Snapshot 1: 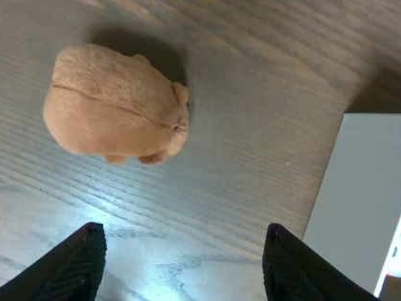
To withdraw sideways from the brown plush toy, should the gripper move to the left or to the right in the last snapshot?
right
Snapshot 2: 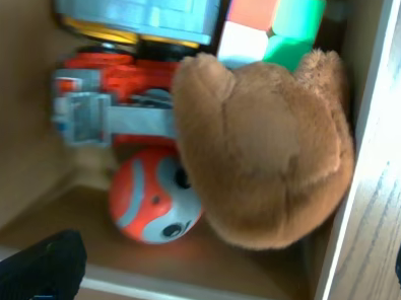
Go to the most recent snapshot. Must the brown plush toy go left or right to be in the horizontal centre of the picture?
left
